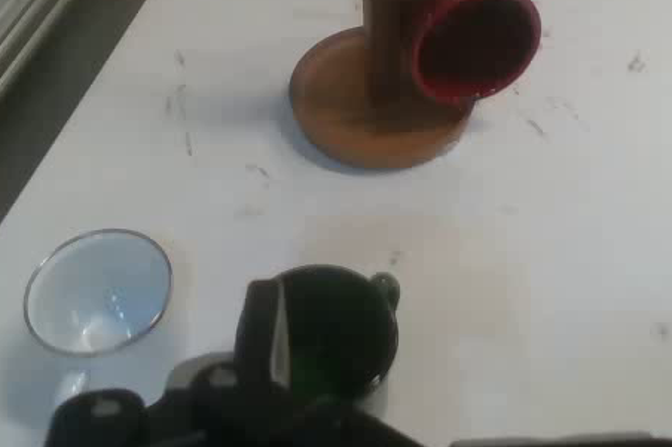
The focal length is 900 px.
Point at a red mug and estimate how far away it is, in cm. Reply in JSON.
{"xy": [470, 25], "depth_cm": 71.3}
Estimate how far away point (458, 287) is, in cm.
61.2
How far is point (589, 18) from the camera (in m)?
0.779
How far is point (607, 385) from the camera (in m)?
0.561
